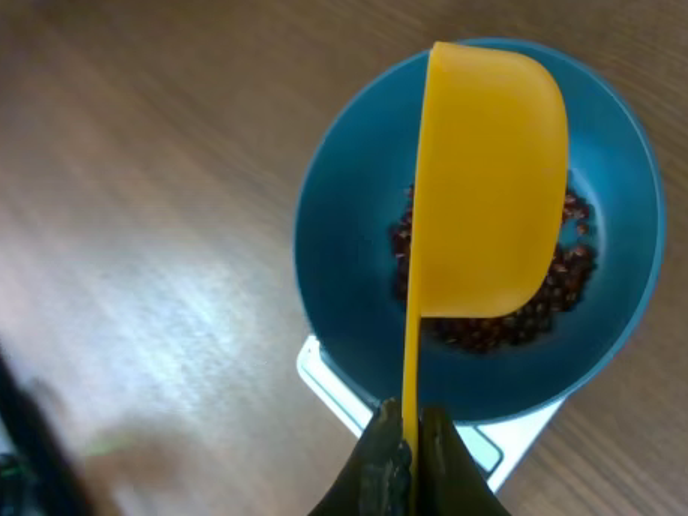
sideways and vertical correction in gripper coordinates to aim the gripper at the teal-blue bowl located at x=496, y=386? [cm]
right by 3.7 cm / down by 8.4 cm
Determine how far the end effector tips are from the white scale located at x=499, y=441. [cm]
about 19.2 cm
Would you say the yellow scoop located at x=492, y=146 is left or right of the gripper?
right
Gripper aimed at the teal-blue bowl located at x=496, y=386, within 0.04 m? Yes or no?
no
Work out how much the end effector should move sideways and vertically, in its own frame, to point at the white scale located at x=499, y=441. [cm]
right by 4.5 cm / down by 13.8 cm
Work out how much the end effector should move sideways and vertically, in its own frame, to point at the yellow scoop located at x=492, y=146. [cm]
right by 1.6 cm / up by 4.8 cm
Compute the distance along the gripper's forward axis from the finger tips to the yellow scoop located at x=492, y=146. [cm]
about 2.9 cm
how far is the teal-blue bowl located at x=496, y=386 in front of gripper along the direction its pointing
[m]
about 0.109 m
